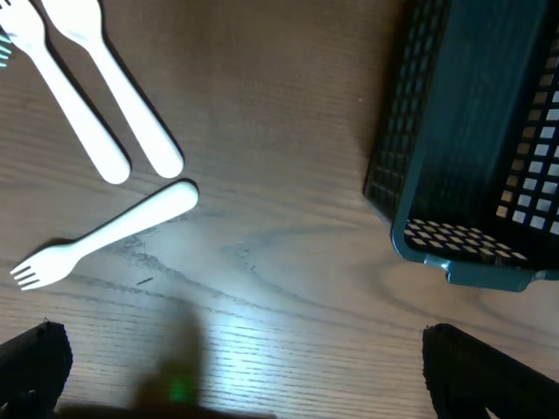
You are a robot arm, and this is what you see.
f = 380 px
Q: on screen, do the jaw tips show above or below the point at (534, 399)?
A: Above
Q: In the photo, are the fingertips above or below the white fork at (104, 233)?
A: Below
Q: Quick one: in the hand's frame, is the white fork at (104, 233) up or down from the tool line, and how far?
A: 7.2 cm down
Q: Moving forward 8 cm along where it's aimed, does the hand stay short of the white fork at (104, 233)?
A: Yep
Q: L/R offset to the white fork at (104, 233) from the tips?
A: 10.5 cm left
